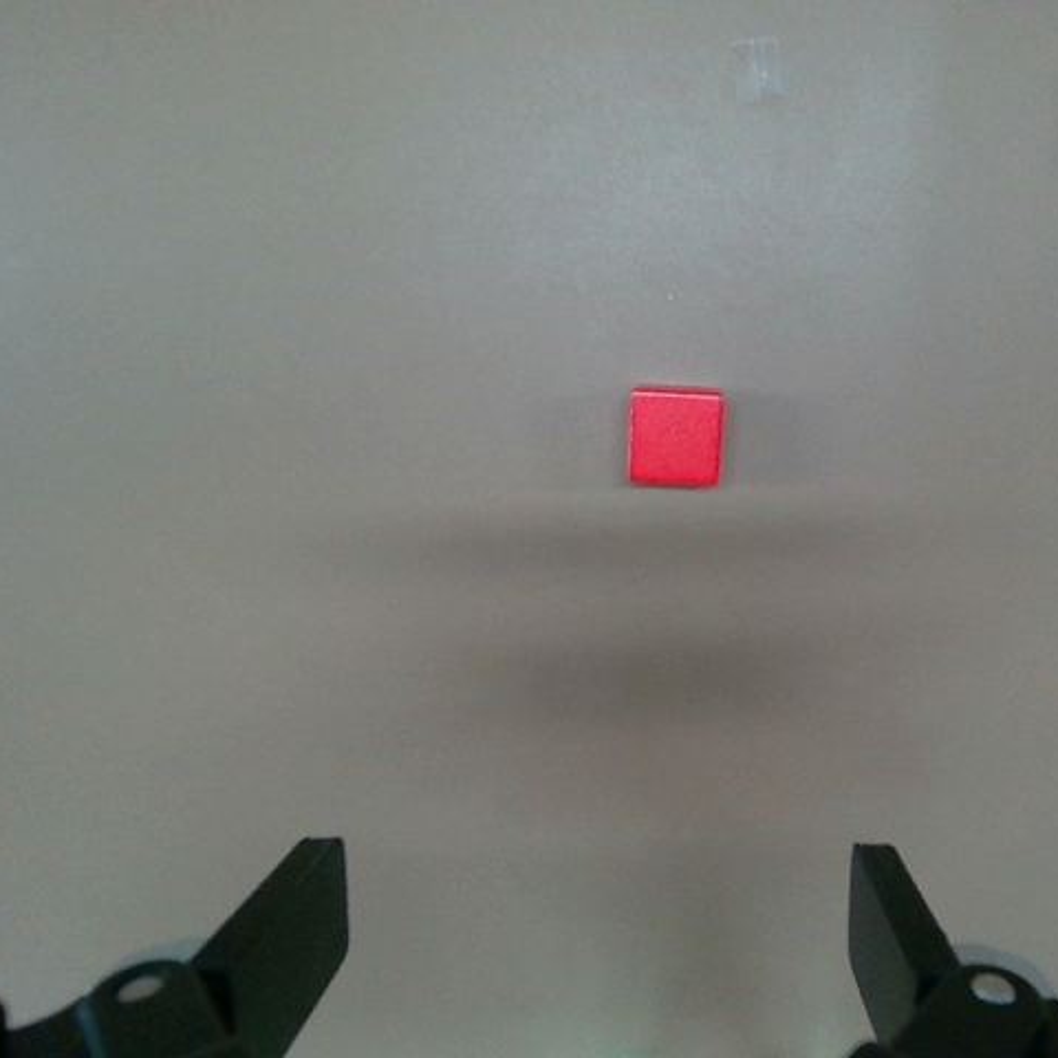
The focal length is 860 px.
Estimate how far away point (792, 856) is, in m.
0.554
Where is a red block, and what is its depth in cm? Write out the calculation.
Location: (675, 419)
Edges: (676, 386), (676, 486)
Apparent size = 486 - 386 = 100 px
True size: about 5.2 cm
Depth = focal length * true size / apparent size = 860 * 5.2 / 100 = 44.7 cm
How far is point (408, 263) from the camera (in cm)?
47.6
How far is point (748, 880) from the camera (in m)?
0.559
